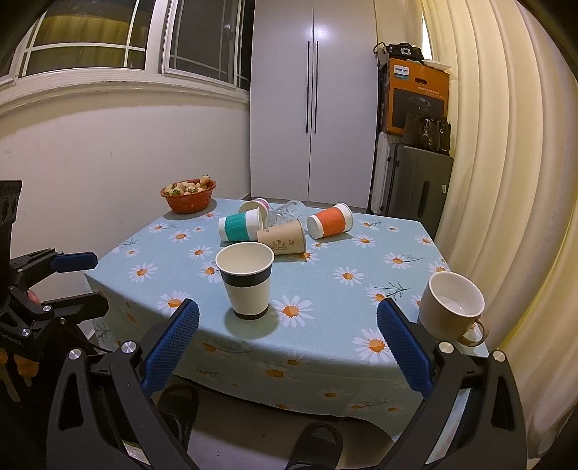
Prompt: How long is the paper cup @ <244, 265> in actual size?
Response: 106 mm

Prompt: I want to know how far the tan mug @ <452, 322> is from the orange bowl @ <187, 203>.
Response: 666 mm

